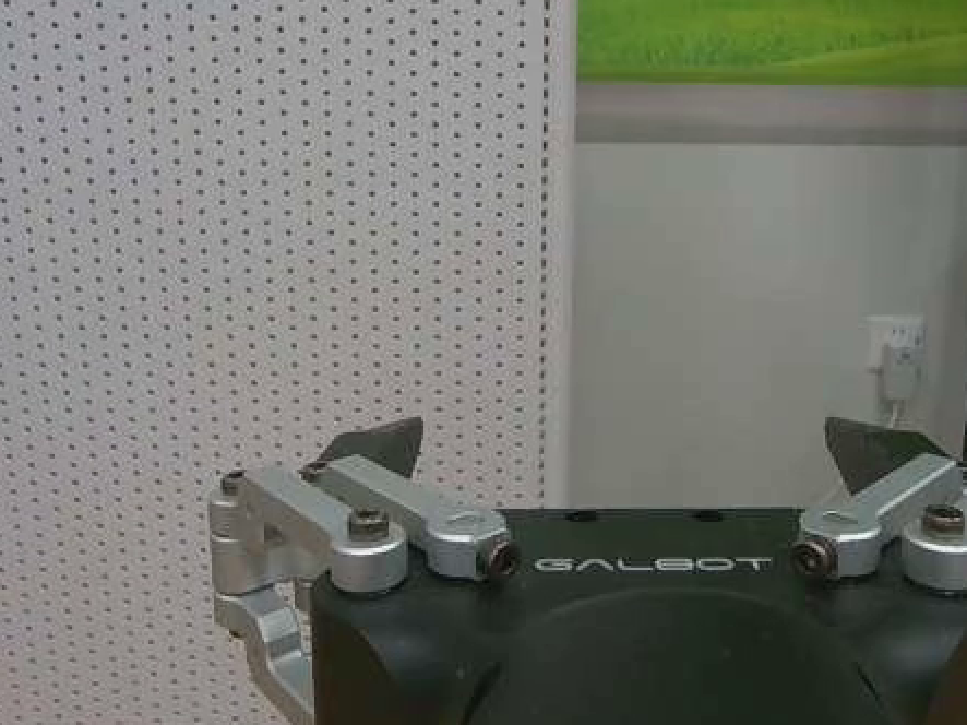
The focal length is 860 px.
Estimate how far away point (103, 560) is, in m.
0.741
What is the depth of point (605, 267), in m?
1.253
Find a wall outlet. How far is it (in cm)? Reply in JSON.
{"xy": [906, 333], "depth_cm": 129.0}
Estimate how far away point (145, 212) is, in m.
0.685
